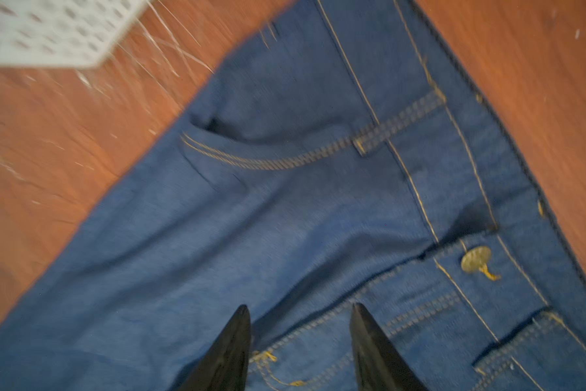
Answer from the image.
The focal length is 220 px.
Question: If only the left half of the picture were blacked out, would the white perforated basket near (53, 33) be mostly blacked out too?
Answer: Yes.

Question: A puck slides from the white perforated basket near (53, 33) horizontally toward the left border of the image. Will it go over the image's central vertical line?
Answer: No.

